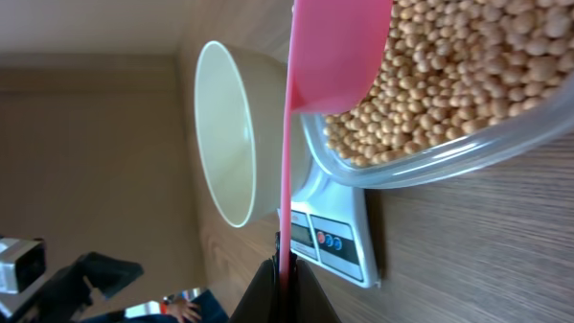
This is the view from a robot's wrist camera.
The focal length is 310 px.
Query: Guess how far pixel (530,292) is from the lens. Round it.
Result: ~17 cm
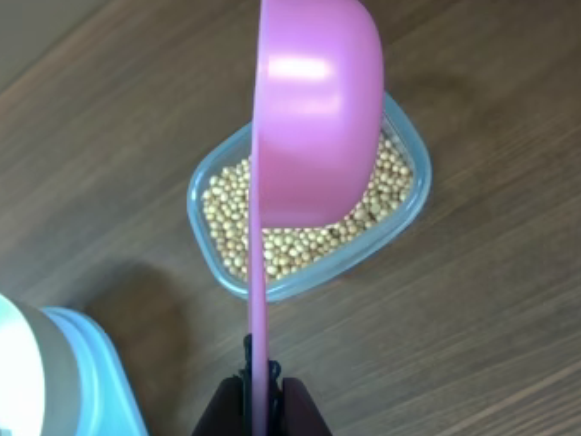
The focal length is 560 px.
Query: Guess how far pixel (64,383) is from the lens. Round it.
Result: ~39 cm
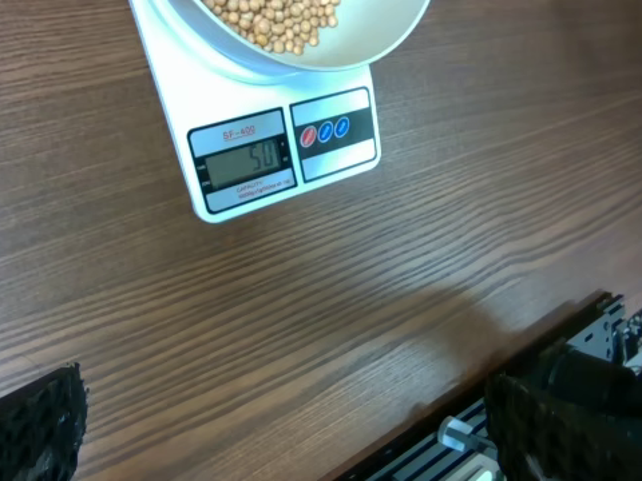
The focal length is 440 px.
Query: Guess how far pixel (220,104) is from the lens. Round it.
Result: ~26 cm
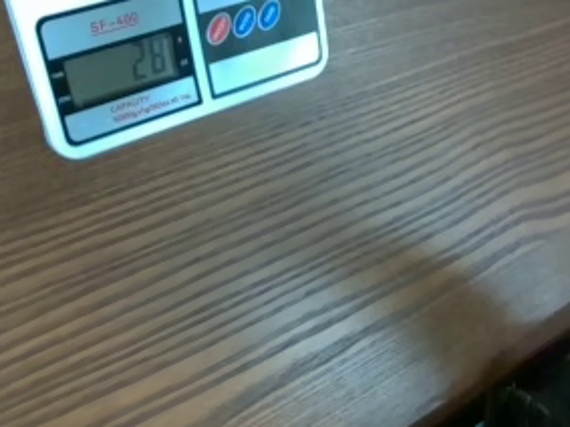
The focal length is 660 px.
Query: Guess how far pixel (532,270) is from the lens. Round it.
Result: ~49 cm
